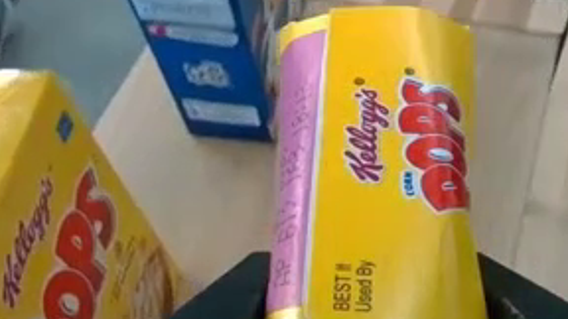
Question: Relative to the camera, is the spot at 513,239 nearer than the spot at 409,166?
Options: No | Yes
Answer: No

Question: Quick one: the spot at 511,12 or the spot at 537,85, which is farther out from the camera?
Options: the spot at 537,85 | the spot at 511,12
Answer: the spot at 511,12

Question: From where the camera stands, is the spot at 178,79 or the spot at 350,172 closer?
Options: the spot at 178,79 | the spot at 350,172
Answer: the spot at 350,172

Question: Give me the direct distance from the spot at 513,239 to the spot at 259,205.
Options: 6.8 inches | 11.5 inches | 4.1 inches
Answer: 4.1 inches

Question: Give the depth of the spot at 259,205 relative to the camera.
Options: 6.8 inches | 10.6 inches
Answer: 10.6 inches

